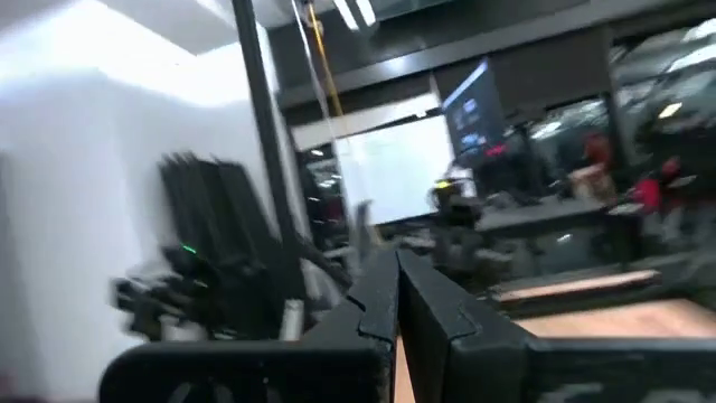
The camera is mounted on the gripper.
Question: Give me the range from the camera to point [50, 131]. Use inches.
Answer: 108.8

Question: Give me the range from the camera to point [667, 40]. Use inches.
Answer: 131.5

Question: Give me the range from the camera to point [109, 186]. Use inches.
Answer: 108.4

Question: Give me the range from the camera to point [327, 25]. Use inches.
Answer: 160.4

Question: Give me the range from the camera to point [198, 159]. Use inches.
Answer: 128.3

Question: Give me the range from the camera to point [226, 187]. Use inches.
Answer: 138.9

